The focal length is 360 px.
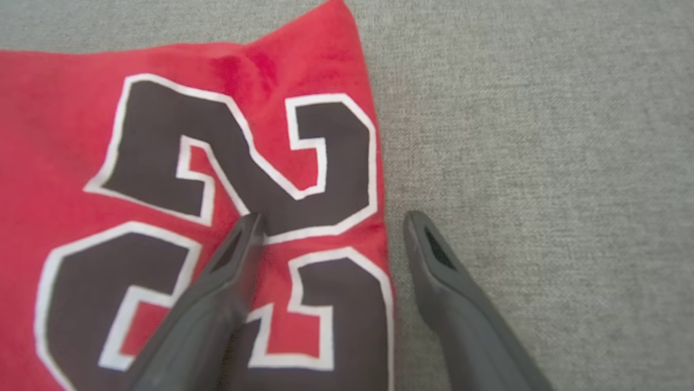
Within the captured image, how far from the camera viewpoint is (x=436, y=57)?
4.95 inches

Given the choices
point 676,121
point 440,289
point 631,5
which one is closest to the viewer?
point 440,289

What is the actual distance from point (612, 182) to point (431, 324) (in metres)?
0.064

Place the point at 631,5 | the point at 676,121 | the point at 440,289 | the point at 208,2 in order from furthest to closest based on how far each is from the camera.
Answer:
1. the point at 208,2
2. the point at 631,5
3. the point at 676,121
4. the point at 440,289

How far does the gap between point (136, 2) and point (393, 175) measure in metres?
0.174

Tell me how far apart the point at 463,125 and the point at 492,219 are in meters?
0.032

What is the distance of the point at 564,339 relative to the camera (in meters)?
0.083

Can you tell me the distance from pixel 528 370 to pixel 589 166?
6.6cm

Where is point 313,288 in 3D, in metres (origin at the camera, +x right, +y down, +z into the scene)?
(-0.008, 0.024, 0.090)

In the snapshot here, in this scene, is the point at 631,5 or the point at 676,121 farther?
the point at 631,5

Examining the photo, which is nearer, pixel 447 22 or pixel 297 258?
pixel 297 258

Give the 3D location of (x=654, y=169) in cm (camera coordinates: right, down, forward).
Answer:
(8.5, -0.7, 9.5)

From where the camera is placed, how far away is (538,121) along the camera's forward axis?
108 mm

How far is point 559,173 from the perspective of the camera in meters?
0.099

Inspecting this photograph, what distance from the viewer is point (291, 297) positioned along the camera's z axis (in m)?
0.090

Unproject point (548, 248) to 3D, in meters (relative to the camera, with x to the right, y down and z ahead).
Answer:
(0.053, 0.014, 0.092)

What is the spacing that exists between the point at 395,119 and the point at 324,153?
0.028 m

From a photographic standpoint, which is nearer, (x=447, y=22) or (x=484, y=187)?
(x=484, y=187)

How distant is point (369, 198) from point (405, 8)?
86mm

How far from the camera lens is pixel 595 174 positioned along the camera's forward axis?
0.320ft

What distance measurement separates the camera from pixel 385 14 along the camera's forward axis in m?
0.141

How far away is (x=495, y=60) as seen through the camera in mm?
121

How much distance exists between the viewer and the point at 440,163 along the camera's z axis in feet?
0.353
